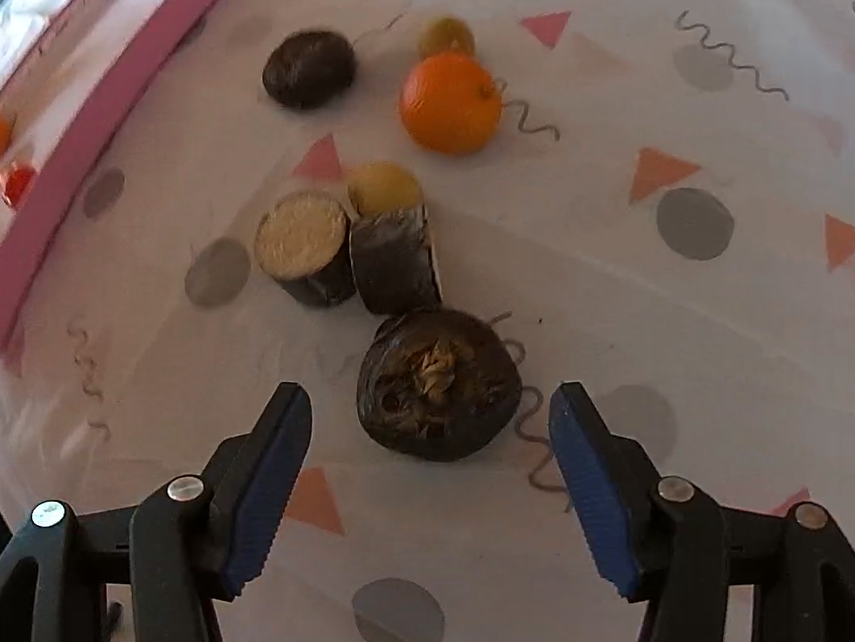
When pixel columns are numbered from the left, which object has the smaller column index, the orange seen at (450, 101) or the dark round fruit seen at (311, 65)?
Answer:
the dark round fruit
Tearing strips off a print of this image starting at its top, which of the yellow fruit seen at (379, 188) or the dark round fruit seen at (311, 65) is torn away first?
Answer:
the dark round fruit
